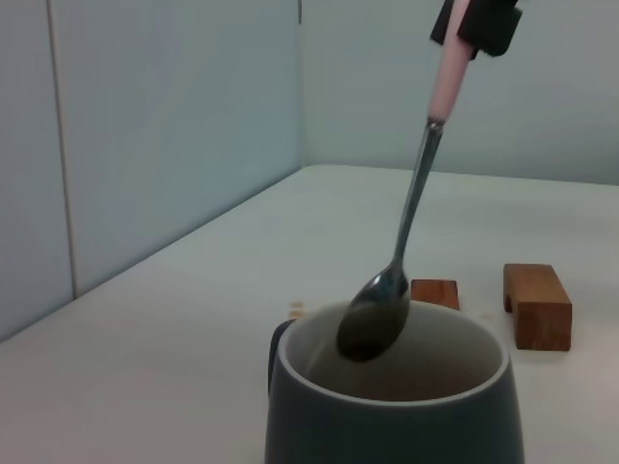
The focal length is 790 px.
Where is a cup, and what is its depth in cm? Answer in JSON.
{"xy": [393, 406], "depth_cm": 23.7}
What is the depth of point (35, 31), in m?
0.511
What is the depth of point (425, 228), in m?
0.679
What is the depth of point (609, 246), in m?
0.613
